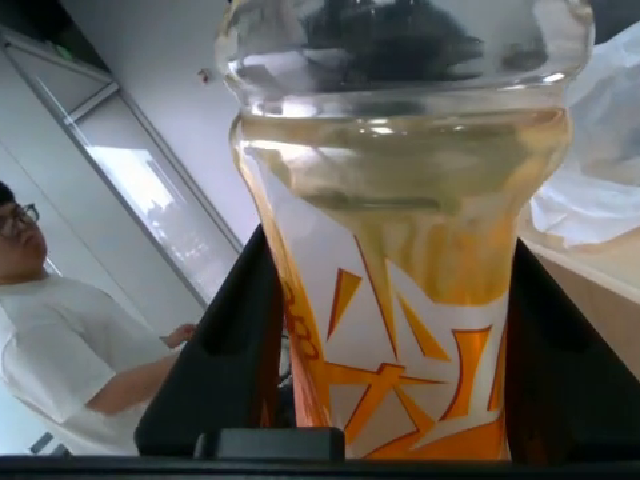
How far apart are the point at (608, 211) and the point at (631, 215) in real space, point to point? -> 3 centimeters
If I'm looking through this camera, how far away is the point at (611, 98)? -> 56 centimeters
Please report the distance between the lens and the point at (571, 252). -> 47 centimeters
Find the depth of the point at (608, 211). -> 44 centimeters
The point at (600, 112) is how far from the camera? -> 58 centimeters
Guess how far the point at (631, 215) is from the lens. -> 41 centimeters
